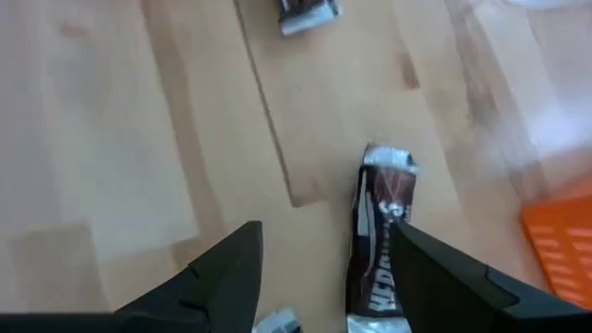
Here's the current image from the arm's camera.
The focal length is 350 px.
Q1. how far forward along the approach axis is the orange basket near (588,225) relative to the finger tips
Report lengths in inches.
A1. About 1.4 in, forward only.

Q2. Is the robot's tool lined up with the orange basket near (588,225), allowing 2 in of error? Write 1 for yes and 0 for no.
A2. 0

